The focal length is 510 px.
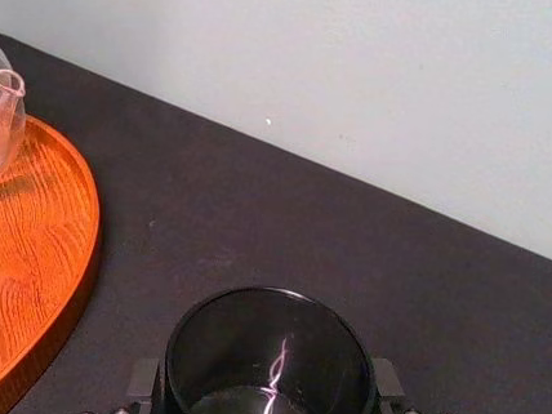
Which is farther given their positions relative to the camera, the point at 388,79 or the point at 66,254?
the point at 388,79

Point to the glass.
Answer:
[270, 357]

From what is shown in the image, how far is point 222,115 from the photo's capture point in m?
0.429

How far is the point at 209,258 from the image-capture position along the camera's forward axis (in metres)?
0.283

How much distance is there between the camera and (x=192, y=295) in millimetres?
258

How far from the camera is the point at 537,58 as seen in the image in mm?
293

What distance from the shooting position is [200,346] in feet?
0.604

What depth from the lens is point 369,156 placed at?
1.223 feet

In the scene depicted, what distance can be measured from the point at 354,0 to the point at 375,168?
4.52 inches

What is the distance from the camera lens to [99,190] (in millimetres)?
324

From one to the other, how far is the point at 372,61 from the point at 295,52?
57mm

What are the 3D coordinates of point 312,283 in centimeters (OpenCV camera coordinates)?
(2.0, 4.2, 27.9)

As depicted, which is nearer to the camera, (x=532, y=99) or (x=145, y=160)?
(x=532, y=99)

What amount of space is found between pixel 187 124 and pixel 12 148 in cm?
15.6

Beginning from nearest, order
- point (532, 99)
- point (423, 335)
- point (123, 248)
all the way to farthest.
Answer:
point (423, 335)
point (123, 248)
point (532, 99)

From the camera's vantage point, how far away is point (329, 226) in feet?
1.066

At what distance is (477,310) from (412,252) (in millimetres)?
52

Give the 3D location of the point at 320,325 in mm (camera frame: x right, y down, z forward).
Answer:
(16, 43, 186)
